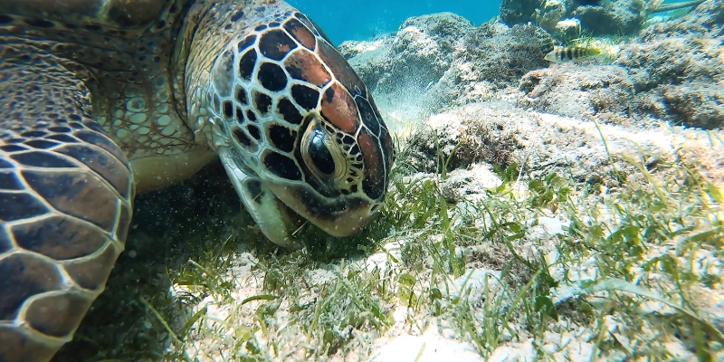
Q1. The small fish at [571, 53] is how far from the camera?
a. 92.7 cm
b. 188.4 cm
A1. a.

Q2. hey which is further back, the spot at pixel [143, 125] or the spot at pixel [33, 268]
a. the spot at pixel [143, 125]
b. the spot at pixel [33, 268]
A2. a.

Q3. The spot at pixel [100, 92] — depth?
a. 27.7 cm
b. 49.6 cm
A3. b.

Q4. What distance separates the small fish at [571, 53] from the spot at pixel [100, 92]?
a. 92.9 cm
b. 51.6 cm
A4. a.

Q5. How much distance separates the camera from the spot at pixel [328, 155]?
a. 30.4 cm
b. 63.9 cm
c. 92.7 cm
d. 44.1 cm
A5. d.

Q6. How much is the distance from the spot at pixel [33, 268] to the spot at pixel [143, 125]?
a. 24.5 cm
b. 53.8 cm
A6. a.

